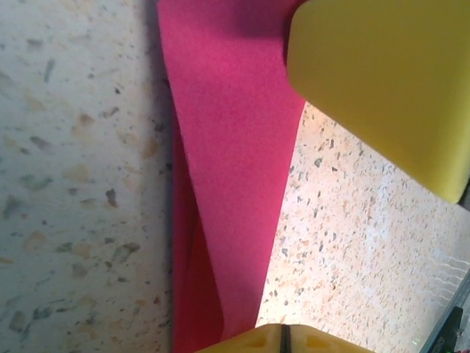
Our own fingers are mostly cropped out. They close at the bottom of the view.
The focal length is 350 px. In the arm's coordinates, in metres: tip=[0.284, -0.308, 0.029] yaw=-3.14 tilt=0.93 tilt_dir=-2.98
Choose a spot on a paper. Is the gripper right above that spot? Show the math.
Paper: pixel (239, 109)
Going straight down, the gripper lands at: (247, 320)
Gap right in the picture ≈ 0.000 m
Gap up in the picture ≈ 0.060 m
Picture right, in the arm's axes = (cos(yaw), sin(yaw)) = (cos(-3.14), sin(-3.14)) = (-1.000, -0.002)
Picture up, in the arm's axes = (-sin(yaw), cos(yaw)) = (0.002, -1.000)
Move = gap right × picture right + gap up × picture up = 0.000 × (-1.000, -0.002) + 0.060 × (0.002, -1.000) = (0.000, -0.060) m
Target = tip + move = (0.284, -0.308) + (0.000, -0.060) = (0.284, -0.368) m
Length of the move = √(0.000² + (-0.060)²) = 0.060 m
Lined up (within 0.02 m)? 0.060 ≥ 0.02, so no
